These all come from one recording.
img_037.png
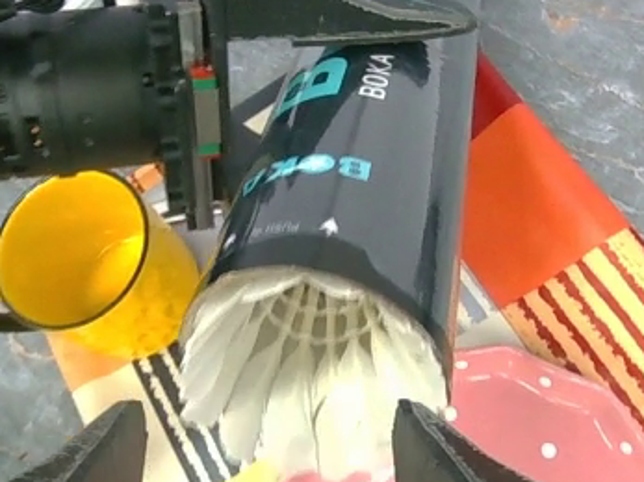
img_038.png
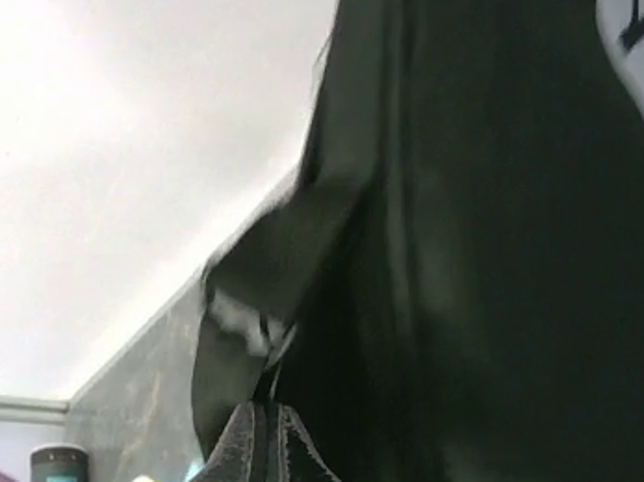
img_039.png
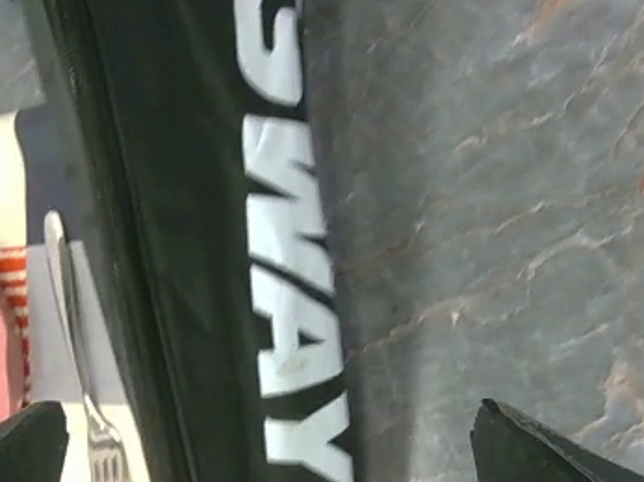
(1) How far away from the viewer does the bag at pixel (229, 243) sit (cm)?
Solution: ~25.5cm
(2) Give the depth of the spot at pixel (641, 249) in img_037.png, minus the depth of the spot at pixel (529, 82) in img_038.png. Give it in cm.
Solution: 17.2cm
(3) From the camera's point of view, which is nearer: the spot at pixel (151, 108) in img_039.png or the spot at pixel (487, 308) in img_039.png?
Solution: the spot at pixel (151, 108) in img_039.png
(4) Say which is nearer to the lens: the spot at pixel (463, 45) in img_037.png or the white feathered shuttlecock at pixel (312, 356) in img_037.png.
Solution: the white feathered shuttlecock at pixel (312, 356) in img_037.png
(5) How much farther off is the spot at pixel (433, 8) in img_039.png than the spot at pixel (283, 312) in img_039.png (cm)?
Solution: ~8.4cm
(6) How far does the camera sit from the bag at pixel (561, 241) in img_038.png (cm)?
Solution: ~20.0cm
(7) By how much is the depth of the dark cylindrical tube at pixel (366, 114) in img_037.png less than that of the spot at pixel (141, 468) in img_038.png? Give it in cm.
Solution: 50.6cm
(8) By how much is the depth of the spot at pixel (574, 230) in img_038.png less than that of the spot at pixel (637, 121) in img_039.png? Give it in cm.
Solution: 11.0cm
